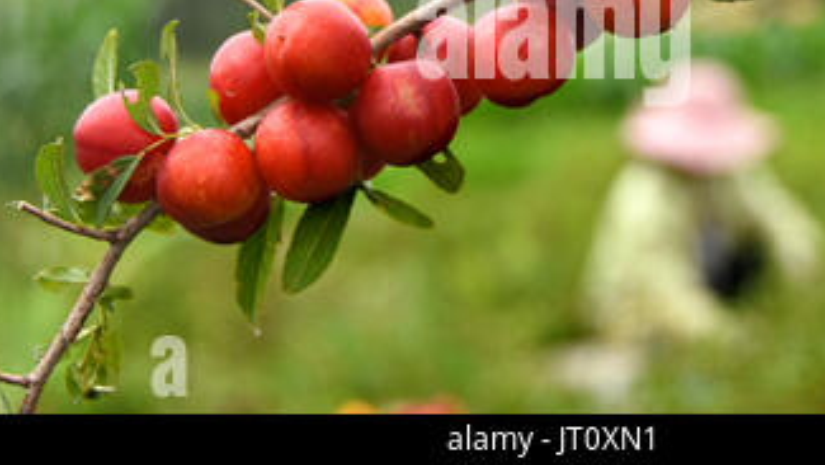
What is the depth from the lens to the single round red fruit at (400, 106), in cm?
62.9
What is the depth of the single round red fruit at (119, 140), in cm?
64.0
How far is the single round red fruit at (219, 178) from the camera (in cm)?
62.8
